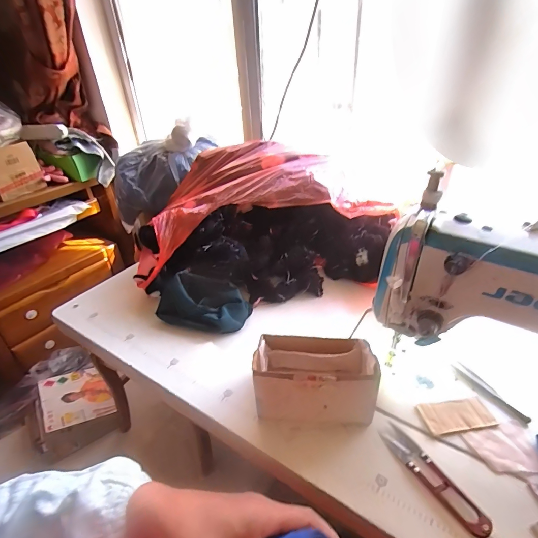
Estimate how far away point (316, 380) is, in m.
0.355
